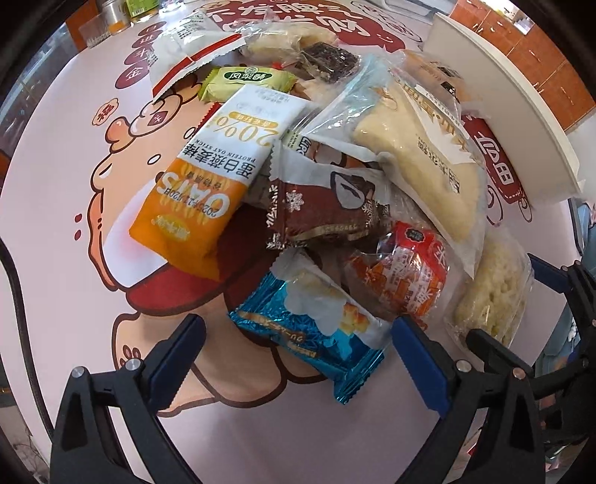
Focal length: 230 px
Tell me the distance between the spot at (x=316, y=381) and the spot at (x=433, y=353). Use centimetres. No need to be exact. My estimate is 7 centimetres.
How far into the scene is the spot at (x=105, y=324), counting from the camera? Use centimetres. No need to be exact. Maybe 10 centimetres.
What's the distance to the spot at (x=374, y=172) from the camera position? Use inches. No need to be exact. That's 5 inches.
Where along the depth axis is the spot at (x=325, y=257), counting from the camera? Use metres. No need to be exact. 0.13 metres, roughly.
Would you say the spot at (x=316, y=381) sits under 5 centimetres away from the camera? No.
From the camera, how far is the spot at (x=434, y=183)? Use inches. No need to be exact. I'd say 4 inches.
